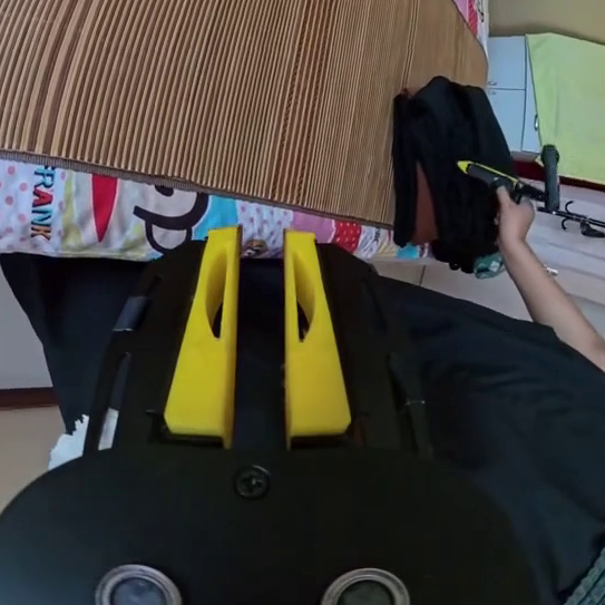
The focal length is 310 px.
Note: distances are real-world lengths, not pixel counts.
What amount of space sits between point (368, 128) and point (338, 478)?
0.599m

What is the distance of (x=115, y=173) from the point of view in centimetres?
28.9

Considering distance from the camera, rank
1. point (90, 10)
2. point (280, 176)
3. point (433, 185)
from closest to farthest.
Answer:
point (90, 10) < point (280, 176) < point (433, 185)

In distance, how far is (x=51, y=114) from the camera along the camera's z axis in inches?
8.53

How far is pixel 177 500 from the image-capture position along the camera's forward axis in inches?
1.96

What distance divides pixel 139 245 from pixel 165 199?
0.065 meters

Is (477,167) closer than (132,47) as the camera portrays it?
No

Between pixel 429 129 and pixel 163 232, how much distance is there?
0.534 metres

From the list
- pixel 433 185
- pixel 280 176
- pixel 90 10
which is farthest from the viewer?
pixel 433 185

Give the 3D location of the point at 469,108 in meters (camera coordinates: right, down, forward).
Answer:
(0.351, -0.367, 0.506)

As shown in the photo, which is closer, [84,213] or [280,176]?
[84,213]

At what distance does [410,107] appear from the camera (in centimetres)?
53.1

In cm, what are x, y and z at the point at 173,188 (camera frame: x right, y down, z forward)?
(-15.7, -13.4, 34.3)

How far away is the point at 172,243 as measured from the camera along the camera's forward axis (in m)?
0.369

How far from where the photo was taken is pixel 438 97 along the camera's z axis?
50.2 cm

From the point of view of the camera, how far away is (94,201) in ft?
0.934

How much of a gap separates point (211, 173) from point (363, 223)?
35.5 centimetres

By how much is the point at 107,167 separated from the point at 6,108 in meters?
0.136

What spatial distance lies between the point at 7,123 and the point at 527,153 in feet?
7.099

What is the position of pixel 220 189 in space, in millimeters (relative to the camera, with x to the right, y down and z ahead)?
(-108, -145, 384)

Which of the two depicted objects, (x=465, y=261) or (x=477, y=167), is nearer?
(x=477, y=167)

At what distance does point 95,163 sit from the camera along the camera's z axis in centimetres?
26.9

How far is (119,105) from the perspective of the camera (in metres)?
0.258
